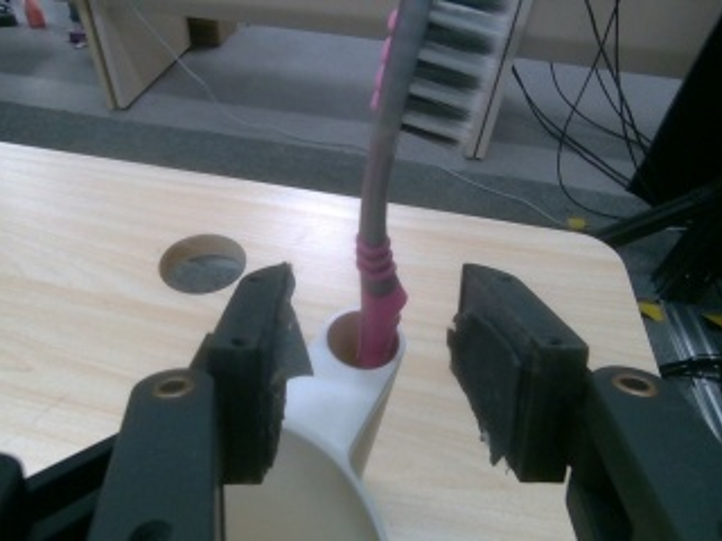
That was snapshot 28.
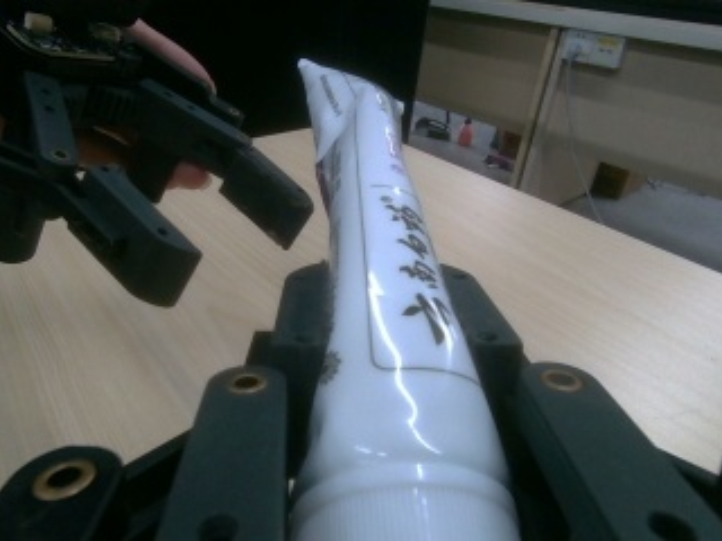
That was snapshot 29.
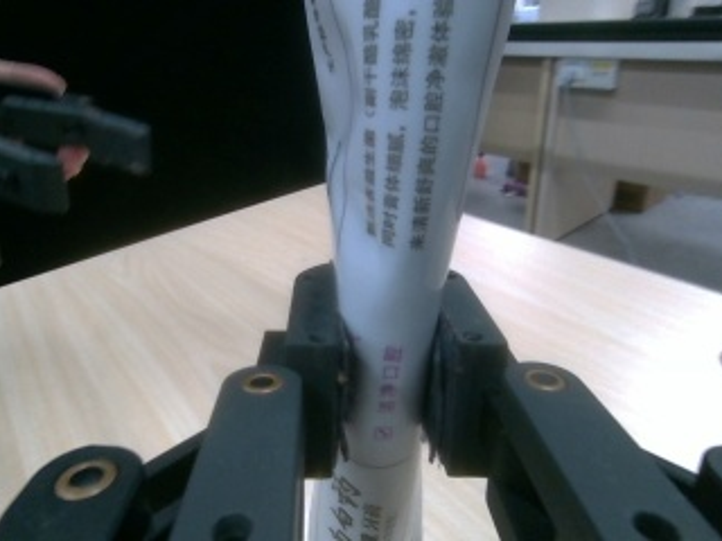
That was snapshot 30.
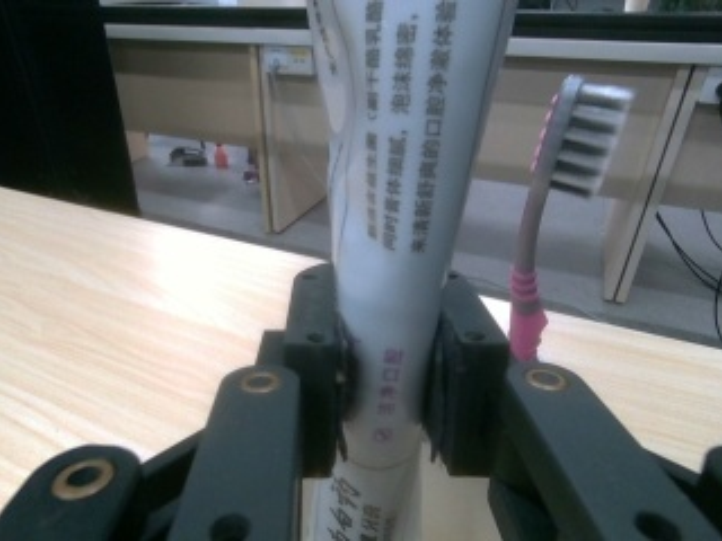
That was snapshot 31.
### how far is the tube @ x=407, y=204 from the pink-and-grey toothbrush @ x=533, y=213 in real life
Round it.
9 cm.

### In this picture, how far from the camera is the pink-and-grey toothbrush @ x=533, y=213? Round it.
14 cm.

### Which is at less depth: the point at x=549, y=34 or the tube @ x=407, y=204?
The tube @ x=407, y=204.

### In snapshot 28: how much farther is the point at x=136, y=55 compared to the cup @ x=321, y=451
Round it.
150 cm.

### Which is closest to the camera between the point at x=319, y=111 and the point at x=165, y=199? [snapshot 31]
The point at x=319, y=111.

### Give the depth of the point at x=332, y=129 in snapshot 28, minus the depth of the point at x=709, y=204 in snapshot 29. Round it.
-57 cm.

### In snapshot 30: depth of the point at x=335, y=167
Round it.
7 cm.

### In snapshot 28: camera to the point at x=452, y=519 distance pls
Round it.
19 cm.

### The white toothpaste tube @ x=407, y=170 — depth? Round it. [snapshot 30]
7 cm.

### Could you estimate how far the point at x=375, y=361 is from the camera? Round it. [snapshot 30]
8 cm.

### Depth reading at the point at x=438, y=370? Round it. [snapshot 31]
8 cm.

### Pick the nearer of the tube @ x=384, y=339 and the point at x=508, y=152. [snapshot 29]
The tube @ x=384, y=339.

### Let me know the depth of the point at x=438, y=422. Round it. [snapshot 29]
6 cm.

